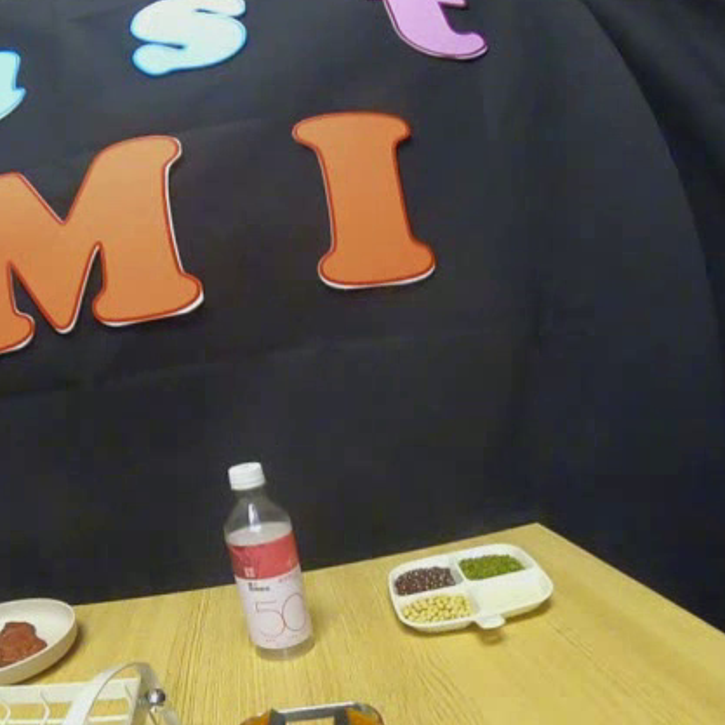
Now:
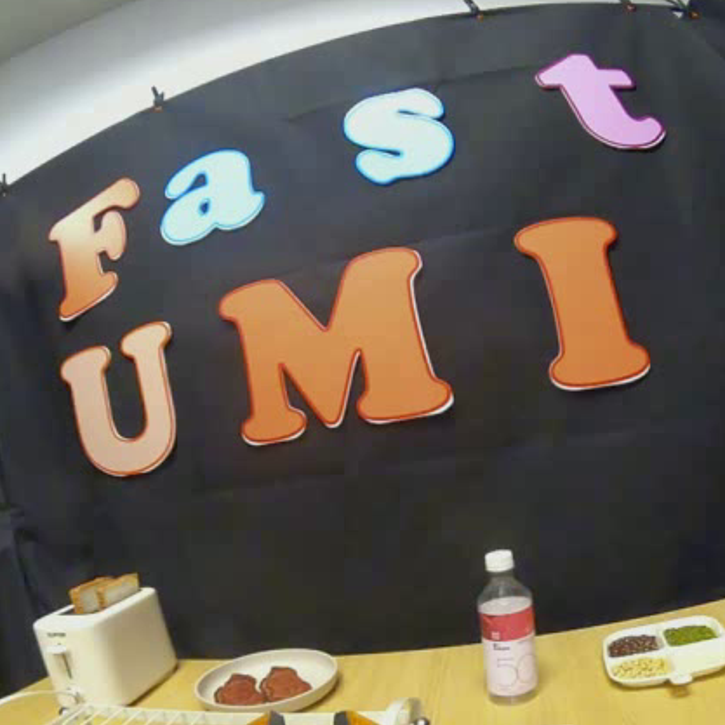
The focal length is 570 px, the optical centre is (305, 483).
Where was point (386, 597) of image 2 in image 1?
[128, 532]
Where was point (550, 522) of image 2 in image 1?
[314, 437]
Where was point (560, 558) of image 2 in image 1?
[326, 479]
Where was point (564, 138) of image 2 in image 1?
[372, 41]
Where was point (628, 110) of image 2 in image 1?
[452, 24]
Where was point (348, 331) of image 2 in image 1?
[88, 224]
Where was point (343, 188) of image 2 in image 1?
[113, 81]
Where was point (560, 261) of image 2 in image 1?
[341, 153]
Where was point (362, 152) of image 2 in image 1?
[143, 46]
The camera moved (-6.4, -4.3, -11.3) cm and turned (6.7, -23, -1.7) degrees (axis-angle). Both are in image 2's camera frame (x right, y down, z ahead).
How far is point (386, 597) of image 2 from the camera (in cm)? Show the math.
Match in image 1: (128, 532)
Lens distortion: too large to triangulate
Estimated depth ≈ 88.0 cm
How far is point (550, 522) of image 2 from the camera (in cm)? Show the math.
Match in image 1: (314, 437)
Lens distortion: too large to triangulate
Estimated depth ≈ 78.7 cm
